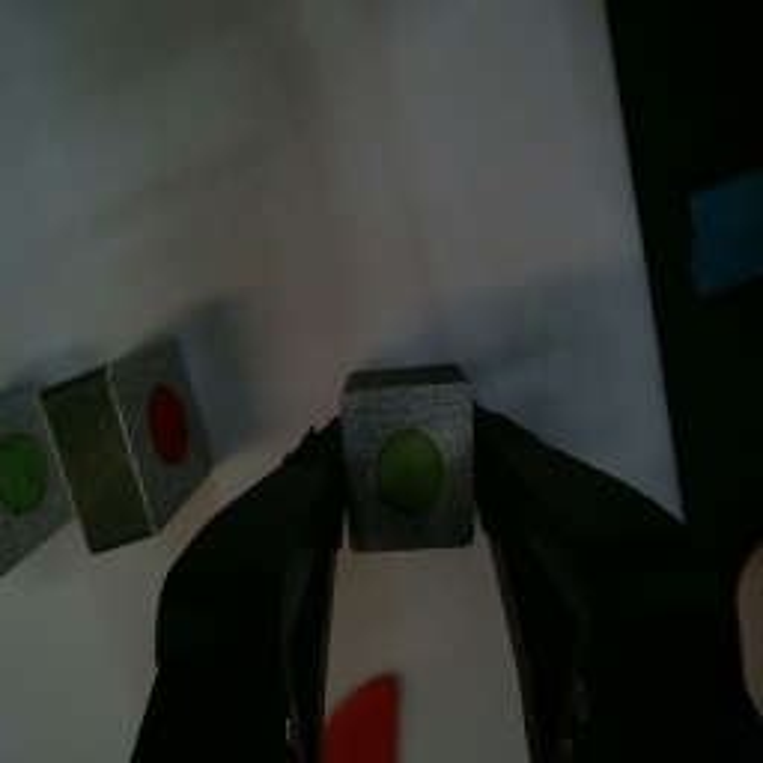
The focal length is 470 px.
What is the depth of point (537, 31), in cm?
12.7
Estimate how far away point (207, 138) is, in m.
0.136
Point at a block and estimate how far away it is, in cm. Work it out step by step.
Position in the image: (406, 433)
Edges: (347, 462), (471, 455)
Apparent size = sqrt((471 - 347)^2 + (462 - 455)^2) = 124 px
Physical size ≈ 3.3 cm
Depth = focal length * physical size / apparent size = 470 * 3.3 / 124 = 12.5 cm
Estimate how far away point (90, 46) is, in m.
0.134
